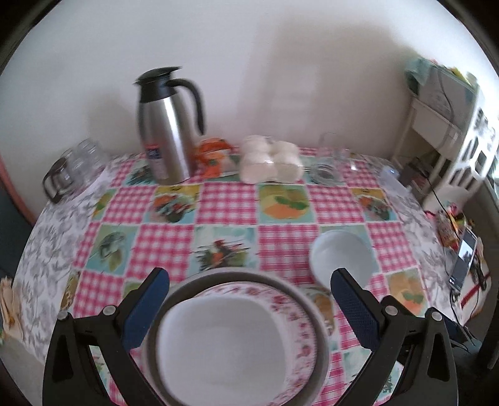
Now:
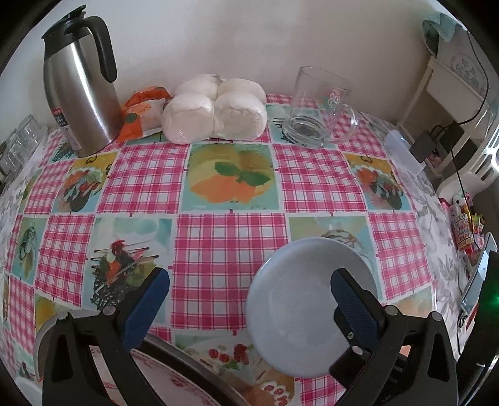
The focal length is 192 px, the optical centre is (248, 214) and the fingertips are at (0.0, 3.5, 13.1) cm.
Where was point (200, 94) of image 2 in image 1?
[263, 153]
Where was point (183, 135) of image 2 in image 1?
[254, 179]
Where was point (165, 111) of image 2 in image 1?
[242, 163]
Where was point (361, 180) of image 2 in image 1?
[361, 204]
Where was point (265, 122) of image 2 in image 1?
[301, 171]
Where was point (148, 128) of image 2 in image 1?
[224, 171]
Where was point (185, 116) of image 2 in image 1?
[255, 167]
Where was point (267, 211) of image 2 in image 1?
[308, 223]
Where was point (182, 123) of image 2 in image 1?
[254, 171]
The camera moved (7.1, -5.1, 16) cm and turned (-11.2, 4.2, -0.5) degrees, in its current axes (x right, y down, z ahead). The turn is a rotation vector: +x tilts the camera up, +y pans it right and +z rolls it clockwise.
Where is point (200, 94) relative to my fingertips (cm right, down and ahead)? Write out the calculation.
Match in image 1: (263, 153)
Lens distortion: too large to triangulate
Depth by eye ~ 21.3 cm
Right of the camera ~ -6.4 cm
Down from the camera ~ -16.0 cm
Offset = (right, down, depth) - fingertips = (-6.4, -16.0, 21.3) - (0.0, 3.5, 13.1) = (-6.4, -19.5, 8.2) cm
If I closed now, would that point be between the fingertips? no
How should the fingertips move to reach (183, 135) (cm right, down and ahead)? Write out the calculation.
Match in image 1: (254, 179)
Lens distortion: too large to triangulate
Depth by eye ~ 24.2 cm
Right of the camera ~ -9.1 cm
Down from the camera ~ -11.1 cm
Offset = (right, down, depth) - fingertips = (-9.1, -11.1, 24.2) - (0.0, 3.5, 13.1) = (-9.1, -14.6, 11.1) cm
If I closed now, would that point be between the fingertips? no
